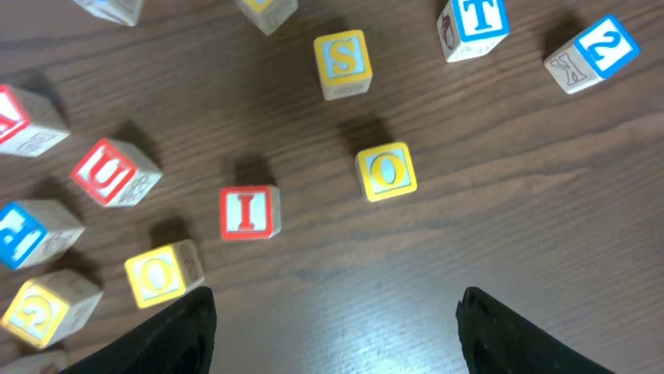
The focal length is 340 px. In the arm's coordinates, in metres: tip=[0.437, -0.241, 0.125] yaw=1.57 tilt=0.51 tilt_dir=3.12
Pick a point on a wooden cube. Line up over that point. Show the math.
Wooden cube: at (56, 300)
Spot straight below the gripper: (329, 249)
Offset right in the picture ~ -0.159 m
Offset up in the picture ~ -0.029 m
Picture right, in the arm's axes = (cos(yaw), sin(yaw)) = (cos(1.57), sin(1.57)) = (0.001, 1.000)
Picture up, in the arm's axes = (-sin(yaw), cos(yaw)) = (-1.000, 0.001)
Move = offset right * picture right + offset up * picture up = -0.159 * (0.001, 1.000) + (-0.029) * (-1.000, 0.001) = (0.029, -0.159) m
Goal = tip + move = (0.437, -0.241) + (0.029, -0.159) = (0.466, -0.400) m
Distance to move = sqrt(0.029**2 + (-0.159)**2) = 0.162 m
Lined up before the move (within 0.02 m)? 0.162 >= 0.02, so no
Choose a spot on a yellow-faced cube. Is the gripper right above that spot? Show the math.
Yellow-faced cube: at (339, 48)
Spot straight below the gripper: (329, 249)
Offset right in the picture ~ 0.004 m
Offset up in the picture ~ 0.121 m
Picture right, in the arm's axes = (cos(yaw), sin(yaw)) = (cos(1.57), sin(1.57)) = (0.001, 1.000)
Picture up, in the arm's axes = (-sin(yaw), cos(yaw)) = (-1.000, 0.001)
Move = offset right * picture right + offset up * picture up = 0.004 * (0.001, 1.000) + 0.121 * (-1.000, 0.001) = (-0.121, 0.004) m
Goal = tip + move = (0.437, -0.241) + (-0.121, 0.004) = (0.316, -0.237) m
Distance to move = sqrt((-0.121)**2 + 0.004**2) = 0.121 m
Lined up (within 0.02 m)? 0.121 >= 0.02, so no
